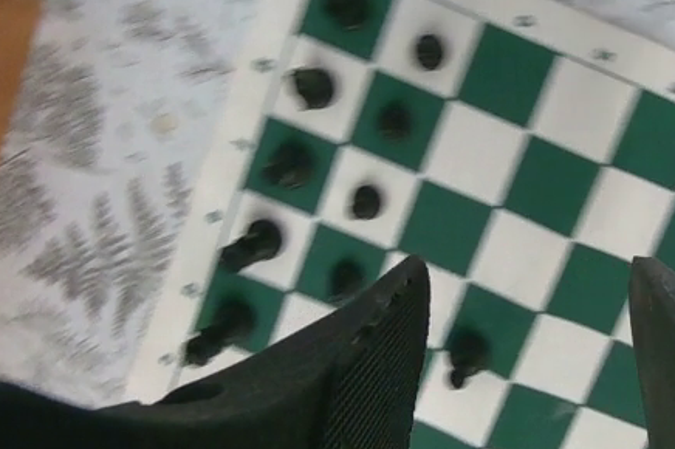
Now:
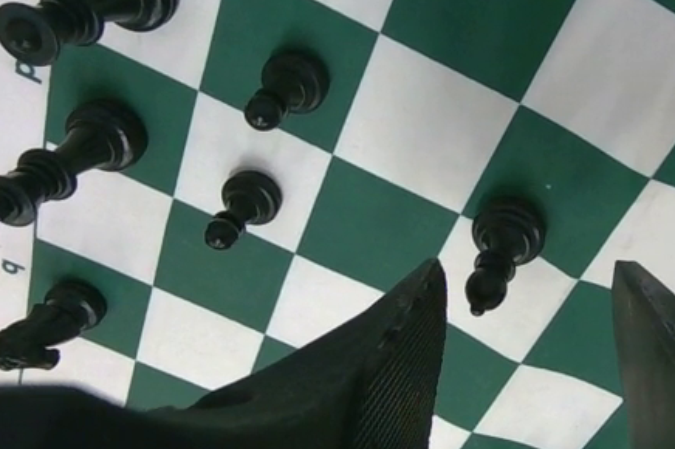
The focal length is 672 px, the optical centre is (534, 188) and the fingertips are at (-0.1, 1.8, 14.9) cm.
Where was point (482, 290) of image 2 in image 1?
[452, 377]
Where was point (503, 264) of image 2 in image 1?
[464, 365]
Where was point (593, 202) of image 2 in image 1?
[511, 331]
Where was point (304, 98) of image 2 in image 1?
[351, 287]
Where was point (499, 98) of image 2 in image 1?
[457, 277]
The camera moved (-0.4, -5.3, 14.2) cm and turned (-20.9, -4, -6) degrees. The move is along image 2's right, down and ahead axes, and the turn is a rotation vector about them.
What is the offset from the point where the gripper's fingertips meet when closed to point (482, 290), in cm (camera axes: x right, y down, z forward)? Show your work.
Match in image 1: (452, 377)
Lens distortion: small
Without the rotation = (452, 377) rotated by (20.9, 4, 6) degrees = (496, 120)
Shift in y = 120 − 290 = -170 px
Pixels from centre = 120 − 188 = -68 px
Depth = (focal length × move down − pixels from centre × move ahead) ÷ shift = (672 × (-5.3) − (-68) × 14.2) ÷ (-170) = (-3561.6 − (-965.6)) ÷ (-170) = -2596 ÷ (-170) = 15.3 cm
Right of the camera = (x − centre x) × depth ÷ focal length = (482 − 534) × 15.3 ÷ 672 = -1.2 cm
Down from the camera = (y − centre y) × depth ÷ focal length = (290 − 188) × 15.3 ÷ 672 = 2.3 cm
From the fingertips = (right, down, depth) − fingertips = (-1.2, 2.3, 15.3) − (-0.1, 1.8, 14.9) = (-1.1, 0.5, 0.4) cm
Between the fingers? yes
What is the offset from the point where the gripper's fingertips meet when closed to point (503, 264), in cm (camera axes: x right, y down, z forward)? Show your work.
Match in image 1: (464, 365)
Lens distortion: small
Without the rotation = (464, 365) rotated by (20.9, 4, 6) degrees = (508, 110)
Shift in y = 110 − 264 = -154 px
Pixels from centre = 110 − 188 = -78 px
Depth = (focal length × move down − pixels from centre × move ahead) ÷ shift = (672 × (-5.3) − (-78) × 14.2) ÷ (-154) = (-3561.6 − (-1107.6)) ÷ (-154) = -2454 ÷ (-154) = 15.9 cm
Right of the camera = (x − centre x) × depth ÷ focal length = (503 − 534) × 15.9 ÷ 672 = -0.7 cm
Down from the camera = (y − centre y) × depth ÷ focal length = (264 − 188) × 15.9 ÷ 672 = 1.8 cm
From the fingertips = (right, down, depth) − fingertips = (-0.7, 1.8, 15.9) − (-0.1, 1.8, 14.9) = (-0.6, 0.0, 1.0) cm
Between the fingers? maybe
